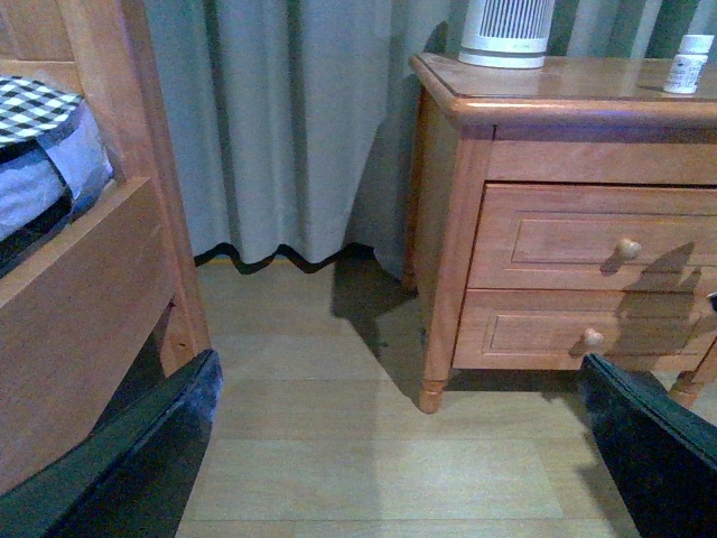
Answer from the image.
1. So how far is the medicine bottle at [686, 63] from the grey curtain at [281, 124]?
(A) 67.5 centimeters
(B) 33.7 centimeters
(A)
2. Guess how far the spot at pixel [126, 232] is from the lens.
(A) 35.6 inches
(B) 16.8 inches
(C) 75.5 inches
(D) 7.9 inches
(B)
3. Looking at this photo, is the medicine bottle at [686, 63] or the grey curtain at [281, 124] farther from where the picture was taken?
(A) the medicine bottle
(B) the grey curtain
(B)
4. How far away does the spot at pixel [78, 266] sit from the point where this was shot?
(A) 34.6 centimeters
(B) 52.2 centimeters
(A)
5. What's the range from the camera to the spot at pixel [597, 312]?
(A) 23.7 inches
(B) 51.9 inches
(A)
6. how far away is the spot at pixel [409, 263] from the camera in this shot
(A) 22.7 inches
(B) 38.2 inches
(B)
